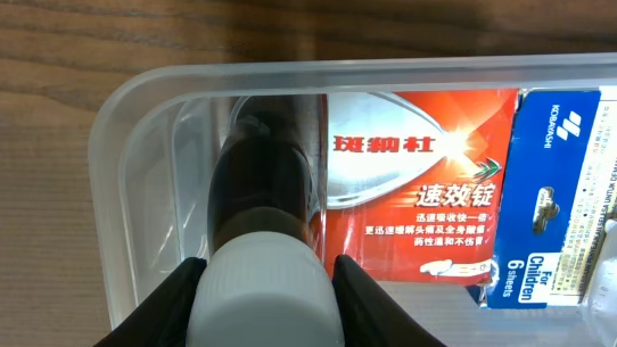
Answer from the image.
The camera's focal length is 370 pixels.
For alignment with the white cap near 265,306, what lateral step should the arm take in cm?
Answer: 0.2cm to the right.
